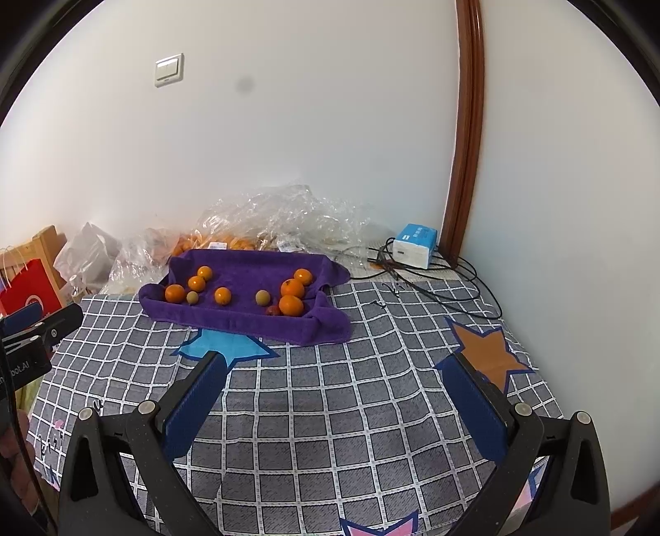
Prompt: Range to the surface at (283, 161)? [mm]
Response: About 581mm

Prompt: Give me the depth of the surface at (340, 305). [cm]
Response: About 45.3cm

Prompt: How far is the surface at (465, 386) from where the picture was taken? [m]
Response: About 0.083m

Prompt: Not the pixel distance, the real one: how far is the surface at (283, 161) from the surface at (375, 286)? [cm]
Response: About 38.7cm

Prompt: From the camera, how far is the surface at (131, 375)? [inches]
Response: About 10.8in

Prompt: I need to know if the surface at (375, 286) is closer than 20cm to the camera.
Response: No

